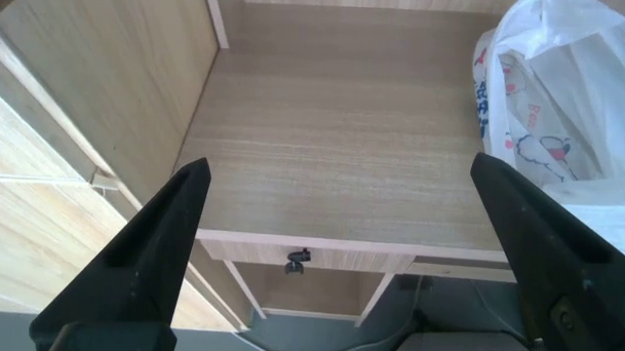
- Need depth of the spot at pixel (230,60) from the camera. [m] Just the number.
= 0.529
- Length of the straight line joining the spot at pixel (230,60) and the spot at pixel (86,168), in m? Just the number.
= 0.316
- Depth reading at the spot at pixel (10,217), in m? Just the number.
= 0.339
- Tell me the distance from the camera to the spot at pixel (393,311). [m] Just the number.
= 0.969
